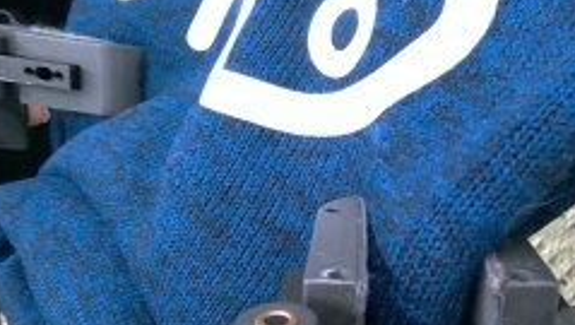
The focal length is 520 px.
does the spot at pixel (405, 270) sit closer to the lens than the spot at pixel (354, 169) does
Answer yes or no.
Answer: yes
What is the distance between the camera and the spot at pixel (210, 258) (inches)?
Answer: 4.5 inches
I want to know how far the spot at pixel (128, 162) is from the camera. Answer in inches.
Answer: 6.6 inches
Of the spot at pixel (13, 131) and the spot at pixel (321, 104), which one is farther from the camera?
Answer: the spot at pixel (13, 131)
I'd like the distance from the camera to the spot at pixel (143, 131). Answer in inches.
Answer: 6.8 inches
